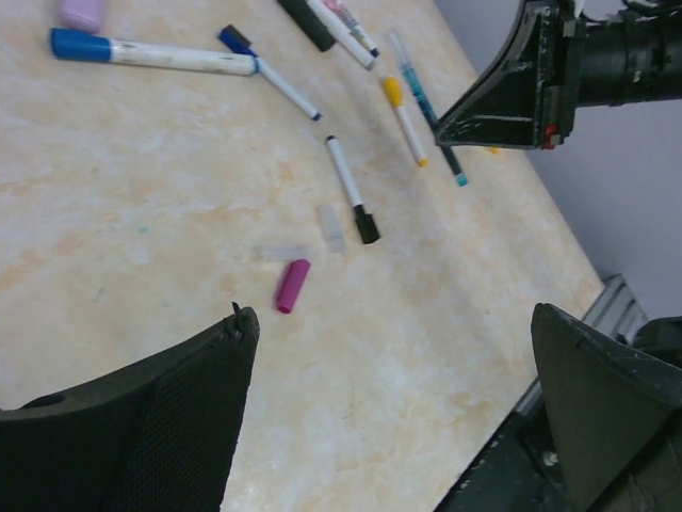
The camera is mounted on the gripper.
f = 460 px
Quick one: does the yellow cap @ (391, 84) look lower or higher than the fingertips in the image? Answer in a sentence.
The yellow cap @ (391, 84) is higher in the image.
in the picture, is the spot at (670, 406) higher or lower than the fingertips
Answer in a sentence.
In the picture, the spot at (670, 406) appears lower than the fingertips.
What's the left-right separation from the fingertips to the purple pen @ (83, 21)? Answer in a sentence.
Relative to the jaws, the side-to-side position of the purple pen @ (83, 21) is 8.0 inches left.
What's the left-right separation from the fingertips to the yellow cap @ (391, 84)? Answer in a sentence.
Relative to the jaws, the side-to-side position of the yellow cap @ (391, 84) is 0.3 inches left.
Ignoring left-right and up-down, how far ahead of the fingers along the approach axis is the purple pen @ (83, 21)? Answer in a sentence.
The purple pen @ (83, 21) lies ahead of the gripper tips, along the gripper axis, by 8.7 inches.
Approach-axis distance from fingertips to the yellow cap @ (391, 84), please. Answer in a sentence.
The yellow cap @ (391, 84) lies ahead of the gripper tips, along the gripper axis, by 15.3 inches.
